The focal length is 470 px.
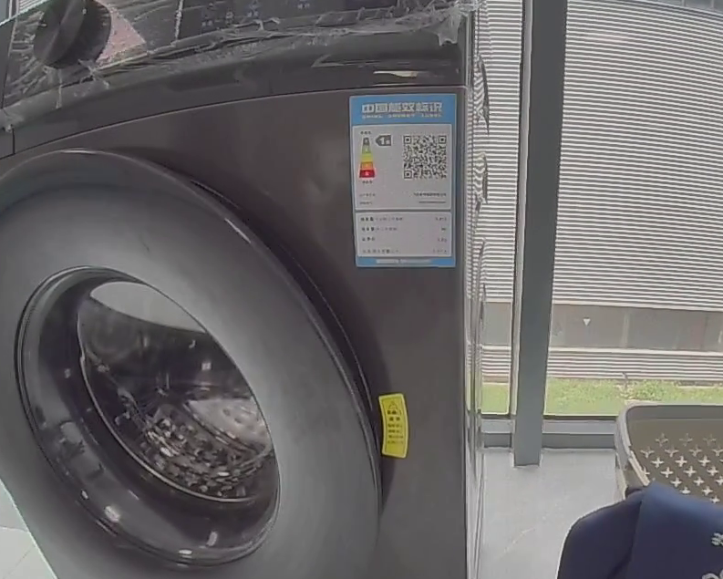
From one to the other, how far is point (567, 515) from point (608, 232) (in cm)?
65.4

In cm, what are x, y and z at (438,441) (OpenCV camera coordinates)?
(5.6, 11.5, 34.6)

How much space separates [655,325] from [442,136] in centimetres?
101.0

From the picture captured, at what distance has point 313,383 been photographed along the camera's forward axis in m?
0.317

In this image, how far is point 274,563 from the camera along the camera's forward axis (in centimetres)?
40.4

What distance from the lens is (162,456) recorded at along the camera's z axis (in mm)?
547

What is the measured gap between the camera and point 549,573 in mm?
691

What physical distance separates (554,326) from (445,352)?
2.857ft

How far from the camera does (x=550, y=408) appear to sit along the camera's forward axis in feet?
3.760

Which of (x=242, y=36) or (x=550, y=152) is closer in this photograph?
(x=242, y=36)

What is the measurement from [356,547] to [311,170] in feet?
0.934

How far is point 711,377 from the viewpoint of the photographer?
101.3cm

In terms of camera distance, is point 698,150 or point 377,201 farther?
point 698,150

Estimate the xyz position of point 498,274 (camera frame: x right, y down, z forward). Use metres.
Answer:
(0.296, -0.037, 1.024)

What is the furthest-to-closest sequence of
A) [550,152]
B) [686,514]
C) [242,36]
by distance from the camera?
[550,152]
[686,514]
[242,36]

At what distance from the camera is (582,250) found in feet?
3.402

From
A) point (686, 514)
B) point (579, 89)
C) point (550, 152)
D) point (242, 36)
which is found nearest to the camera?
point (242, 36)

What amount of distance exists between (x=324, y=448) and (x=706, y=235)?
1067 mm

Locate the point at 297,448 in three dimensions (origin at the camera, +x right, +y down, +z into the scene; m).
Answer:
(-0.051, 0.116, 0.348)

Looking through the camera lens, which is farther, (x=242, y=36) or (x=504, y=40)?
(x=504, y=40)

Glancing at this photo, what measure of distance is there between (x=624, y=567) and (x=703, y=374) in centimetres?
88.1

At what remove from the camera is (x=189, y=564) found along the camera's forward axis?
46.7cm

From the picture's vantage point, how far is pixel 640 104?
36.53 inches
